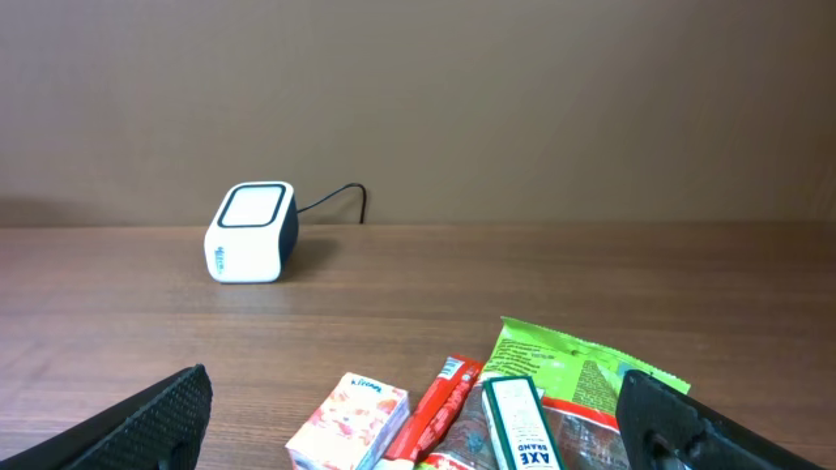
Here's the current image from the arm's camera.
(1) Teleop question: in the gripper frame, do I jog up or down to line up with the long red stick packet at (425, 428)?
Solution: down
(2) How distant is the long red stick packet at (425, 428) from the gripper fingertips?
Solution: 20.9 centimeters
